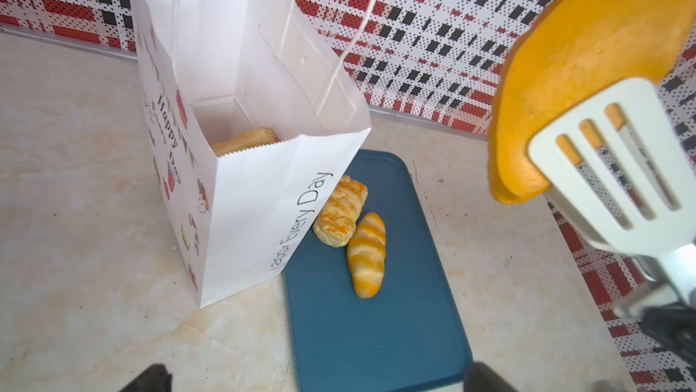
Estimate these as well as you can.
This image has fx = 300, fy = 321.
Any idea how wide the croissant seen at (365, 249) is?
[A] 5.6 inches
[B] 2.2 inches
[C] 3.5 inches
[D] 1.4 inches
Answer: B
which one closer to camera, the croissant seen at (365, 249) or the white paper bag?
[A] the croissant
[B] the white paper bag
Answer: B
What's the span of the croissant seen at (365, 249) along its longest direction?
[A] 1.7 inches
[B] 4.8 inches
[C] 2.9 inches
[D] 1.0 inches
Answer: B
